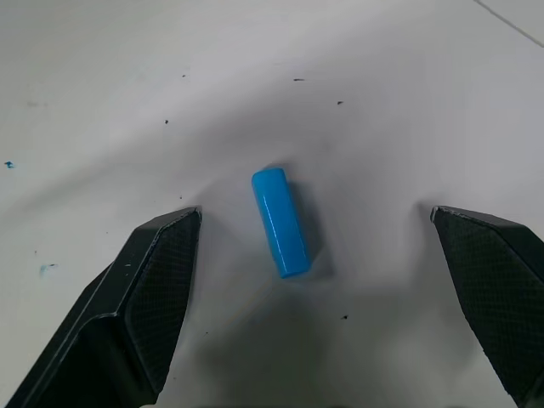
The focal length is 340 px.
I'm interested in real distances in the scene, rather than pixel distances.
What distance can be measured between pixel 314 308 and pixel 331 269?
13mm

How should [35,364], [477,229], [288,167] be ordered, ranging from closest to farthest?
1. [35,364]
2. [477,229]
3. [288,167]

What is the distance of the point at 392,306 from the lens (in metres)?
0.103

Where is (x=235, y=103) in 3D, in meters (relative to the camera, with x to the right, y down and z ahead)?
(-0.011, -0.036, 0.121)

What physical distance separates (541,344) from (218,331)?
0.075 m

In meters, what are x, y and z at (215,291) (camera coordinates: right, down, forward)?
(-0.016, 0.027, 0.101)

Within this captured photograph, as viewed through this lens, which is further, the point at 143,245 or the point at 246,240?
the point at 246,240

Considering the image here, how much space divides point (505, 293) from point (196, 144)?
0.316 feet

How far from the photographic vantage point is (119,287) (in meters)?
0.062

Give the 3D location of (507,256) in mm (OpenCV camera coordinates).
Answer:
(50, 11, 69)

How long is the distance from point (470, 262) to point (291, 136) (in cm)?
6.7

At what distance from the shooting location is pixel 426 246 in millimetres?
108

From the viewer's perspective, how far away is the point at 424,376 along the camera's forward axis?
94mm

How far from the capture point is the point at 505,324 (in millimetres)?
71

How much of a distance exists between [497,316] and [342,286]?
0.042 metres

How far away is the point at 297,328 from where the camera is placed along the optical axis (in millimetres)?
99

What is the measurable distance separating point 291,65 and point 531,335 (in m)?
0.111

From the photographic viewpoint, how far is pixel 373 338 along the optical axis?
0.099 meters

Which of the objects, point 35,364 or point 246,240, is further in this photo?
point 246,240

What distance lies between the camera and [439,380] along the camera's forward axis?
9.3cm

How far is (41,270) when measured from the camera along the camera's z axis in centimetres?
10.1

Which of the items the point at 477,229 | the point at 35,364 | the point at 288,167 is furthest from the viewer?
the point at 288,167
